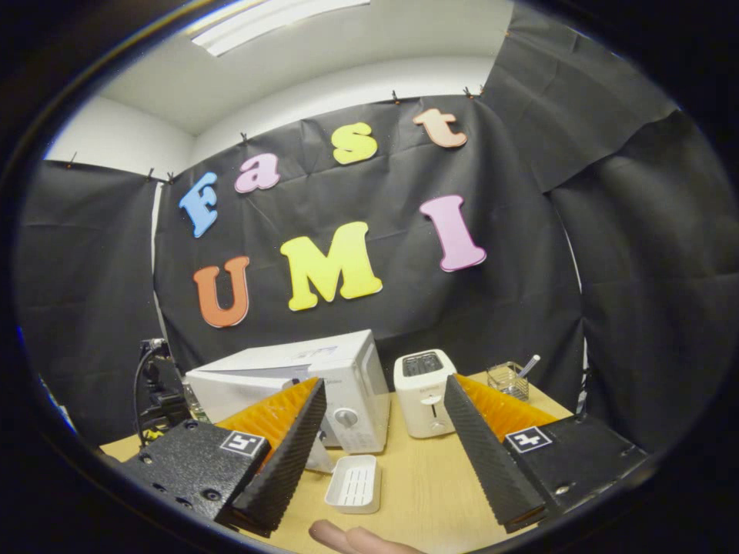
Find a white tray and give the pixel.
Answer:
(356, 483)

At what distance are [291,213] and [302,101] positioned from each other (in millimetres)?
970

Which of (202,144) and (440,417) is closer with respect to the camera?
(440,417)

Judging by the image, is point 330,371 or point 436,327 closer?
point 330,371

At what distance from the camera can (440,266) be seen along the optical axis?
83.0cm

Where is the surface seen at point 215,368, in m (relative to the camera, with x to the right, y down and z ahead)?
(-0.380, 0.251, 0.486)

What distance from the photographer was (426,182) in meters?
0.880

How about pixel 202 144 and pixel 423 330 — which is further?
pixel 202 144

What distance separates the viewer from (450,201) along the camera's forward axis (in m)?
0.847

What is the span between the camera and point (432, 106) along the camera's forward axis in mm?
922

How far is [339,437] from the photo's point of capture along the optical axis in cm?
37.3

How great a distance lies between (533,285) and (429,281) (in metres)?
0.390

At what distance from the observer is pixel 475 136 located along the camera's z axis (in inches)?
33.06

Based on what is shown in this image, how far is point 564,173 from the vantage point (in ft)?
1.928

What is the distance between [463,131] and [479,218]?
1.643 ft

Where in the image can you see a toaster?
[424,392]

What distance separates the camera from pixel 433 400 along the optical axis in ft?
1.297

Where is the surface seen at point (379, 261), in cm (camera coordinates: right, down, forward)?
(3.7, -6.1, 87.9)

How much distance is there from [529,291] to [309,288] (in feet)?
2.652
